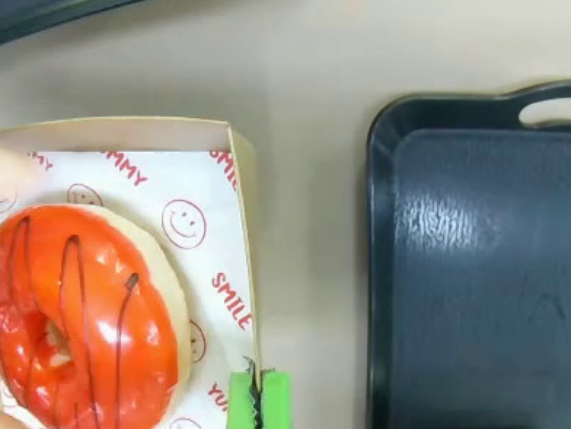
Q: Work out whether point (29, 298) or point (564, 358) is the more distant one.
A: Point (564, 358).
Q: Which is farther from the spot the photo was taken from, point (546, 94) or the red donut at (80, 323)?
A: Point (546, 94).
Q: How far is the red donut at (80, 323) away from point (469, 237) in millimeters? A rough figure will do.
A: Approx. 261 millimeters.
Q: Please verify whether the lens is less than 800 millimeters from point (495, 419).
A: Yep.
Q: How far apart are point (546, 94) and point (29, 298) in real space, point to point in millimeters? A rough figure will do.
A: Approx. 296 millimeters.
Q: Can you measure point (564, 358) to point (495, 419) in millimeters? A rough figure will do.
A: Approx. 67 millimeters.
